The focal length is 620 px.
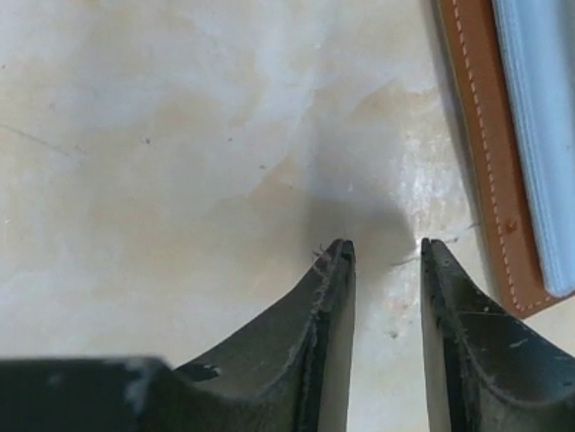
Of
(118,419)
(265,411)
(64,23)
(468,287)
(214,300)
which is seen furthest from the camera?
(214,300)

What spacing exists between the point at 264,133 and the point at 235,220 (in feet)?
0.07

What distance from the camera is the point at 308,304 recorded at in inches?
4.08

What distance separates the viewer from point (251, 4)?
0.14m

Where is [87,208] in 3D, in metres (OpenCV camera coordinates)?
(-0.043, -0.002, 0.142)

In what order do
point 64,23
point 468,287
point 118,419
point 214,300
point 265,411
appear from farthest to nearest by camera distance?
1. point 214,300
2. point 64,23
3. point 468,287
4. point 265,411
5. point 118,419

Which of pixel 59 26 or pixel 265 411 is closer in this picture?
pixel 265 411

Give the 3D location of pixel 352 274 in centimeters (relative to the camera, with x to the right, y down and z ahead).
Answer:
(1.5, 1.4, 14.4)

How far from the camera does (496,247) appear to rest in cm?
15.6

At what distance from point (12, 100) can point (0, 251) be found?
0.106ft

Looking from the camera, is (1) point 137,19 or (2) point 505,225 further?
(2) point 505,225

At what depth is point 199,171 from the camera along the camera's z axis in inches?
5.63

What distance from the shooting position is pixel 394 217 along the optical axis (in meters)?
0.15

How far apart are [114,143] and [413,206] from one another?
0.07 meters

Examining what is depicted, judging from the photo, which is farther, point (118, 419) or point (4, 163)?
point (4, 163)

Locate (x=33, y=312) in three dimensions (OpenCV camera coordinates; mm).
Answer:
(-55, 21, 147)

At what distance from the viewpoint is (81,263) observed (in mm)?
145

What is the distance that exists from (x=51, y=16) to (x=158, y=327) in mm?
72

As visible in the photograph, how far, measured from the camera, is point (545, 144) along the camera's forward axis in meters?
0.14

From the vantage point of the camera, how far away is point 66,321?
0.486ft

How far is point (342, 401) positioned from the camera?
0.487ft

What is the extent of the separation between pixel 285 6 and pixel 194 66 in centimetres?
2.4

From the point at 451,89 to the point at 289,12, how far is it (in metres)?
0.04
